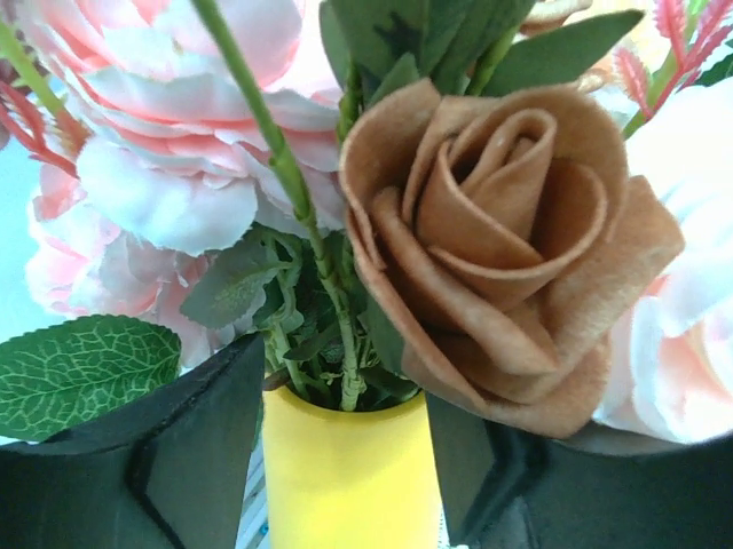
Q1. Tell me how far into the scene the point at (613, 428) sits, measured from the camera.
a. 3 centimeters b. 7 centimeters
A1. b

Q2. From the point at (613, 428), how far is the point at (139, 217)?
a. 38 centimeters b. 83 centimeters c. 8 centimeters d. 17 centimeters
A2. c

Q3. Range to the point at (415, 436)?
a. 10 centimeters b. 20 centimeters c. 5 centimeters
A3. b

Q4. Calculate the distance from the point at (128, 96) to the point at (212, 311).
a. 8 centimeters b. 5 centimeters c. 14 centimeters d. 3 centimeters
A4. b

